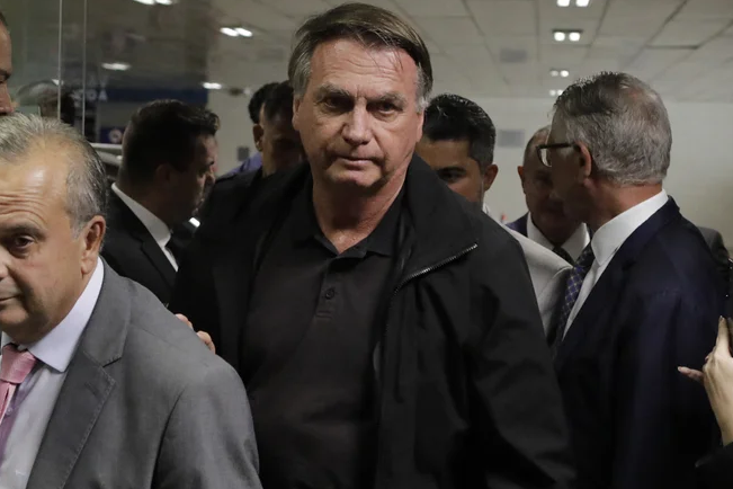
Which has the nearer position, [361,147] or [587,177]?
[361,147]

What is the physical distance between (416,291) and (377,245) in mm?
129

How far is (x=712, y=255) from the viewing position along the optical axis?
193 cm

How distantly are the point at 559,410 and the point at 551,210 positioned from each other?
1.92 metres

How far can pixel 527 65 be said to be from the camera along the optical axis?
9803mm

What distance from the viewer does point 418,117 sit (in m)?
1.59

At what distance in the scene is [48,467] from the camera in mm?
1256

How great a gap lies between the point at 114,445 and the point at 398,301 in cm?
51

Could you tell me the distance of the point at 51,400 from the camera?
1.34 m

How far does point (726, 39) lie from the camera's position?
26.3 ft

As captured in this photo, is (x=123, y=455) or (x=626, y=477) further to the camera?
(x=626, y=477)

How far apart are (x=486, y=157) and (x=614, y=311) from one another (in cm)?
88

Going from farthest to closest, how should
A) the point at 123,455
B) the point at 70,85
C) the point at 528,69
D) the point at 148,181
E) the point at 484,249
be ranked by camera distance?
the point at 528,69 > the point at 70,85 > the point at 148,181 > the point at 484,249 > the point at 123,455

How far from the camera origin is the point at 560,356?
1.87 metres

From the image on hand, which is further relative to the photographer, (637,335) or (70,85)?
(70,85)

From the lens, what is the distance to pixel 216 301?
1.61 meters

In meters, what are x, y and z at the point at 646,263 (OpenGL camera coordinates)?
(0.59, -0.04, -1.81)

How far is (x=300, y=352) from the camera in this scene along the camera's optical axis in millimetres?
1529

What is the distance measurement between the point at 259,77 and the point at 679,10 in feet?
20.5

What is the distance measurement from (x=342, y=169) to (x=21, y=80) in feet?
7.76

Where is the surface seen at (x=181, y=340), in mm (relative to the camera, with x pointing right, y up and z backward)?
(-285, -149, -1328)

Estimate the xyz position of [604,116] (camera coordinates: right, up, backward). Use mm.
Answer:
(552, 297, -1995)

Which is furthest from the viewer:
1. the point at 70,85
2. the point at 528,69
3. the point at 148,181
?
the point at 528,69
